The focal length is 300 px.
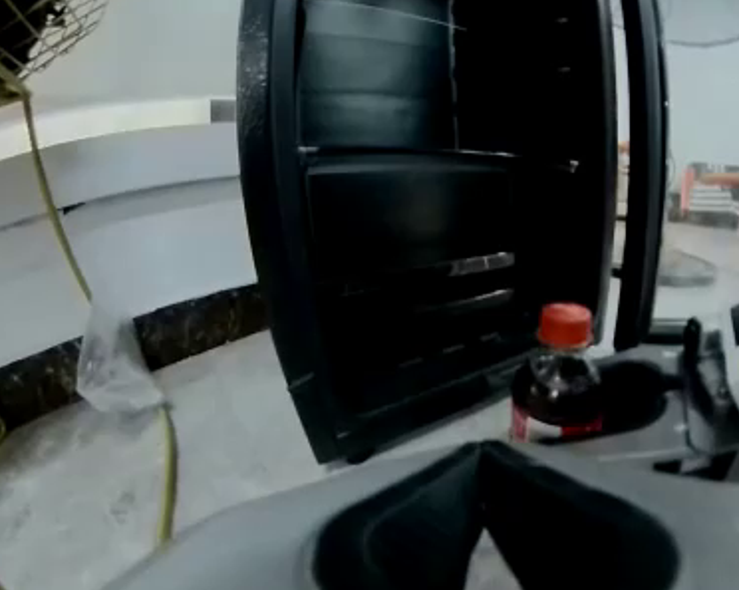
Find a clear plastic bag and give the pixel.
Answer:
[110,368]

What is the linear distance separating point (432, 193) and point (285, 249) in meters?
0.26

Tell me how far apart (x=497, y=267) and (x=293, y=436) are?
29.2 cm

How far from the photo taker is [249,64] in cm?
15.7

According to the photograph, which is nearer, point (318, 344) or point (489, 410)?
point (318, 344)

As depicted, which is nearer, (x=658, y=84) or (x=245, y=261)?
(x=658, y=84)

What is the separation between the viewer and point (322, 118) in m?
0.45

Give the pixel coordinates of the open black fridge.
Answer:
(418, 149)

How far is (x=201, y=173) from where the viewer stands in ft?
1.70

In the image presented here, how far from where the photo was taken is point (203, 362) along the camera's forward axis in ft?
1.76

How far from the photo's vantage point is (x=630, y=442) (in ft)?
0.32

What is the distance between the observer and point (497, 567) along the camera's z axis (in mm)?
144

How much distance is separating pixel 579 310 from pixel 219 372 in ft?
1.70

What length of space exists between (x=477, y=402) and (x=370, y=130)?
1.473 feet

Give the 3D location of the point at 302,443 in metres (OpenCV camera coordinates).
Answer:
(-0.075, 0.152, 0.304)

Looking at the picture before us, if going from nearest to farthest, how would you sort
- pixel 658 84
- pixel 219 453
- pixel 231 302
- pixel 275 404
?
1. pixel 658 84
2. pixel 219 453
3. pixel 275 404
4. pixel 231 302

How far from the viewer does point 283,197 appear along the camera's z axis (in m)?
0.18

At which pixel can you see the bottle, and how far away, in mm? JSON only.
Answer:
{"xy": [563, 390], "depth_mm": 134}

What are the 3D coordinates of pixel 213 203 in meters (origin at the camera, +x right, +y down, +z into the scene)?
(-0.292, -0.163, 0.549)

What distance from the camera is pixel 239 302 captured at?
0.60 metres
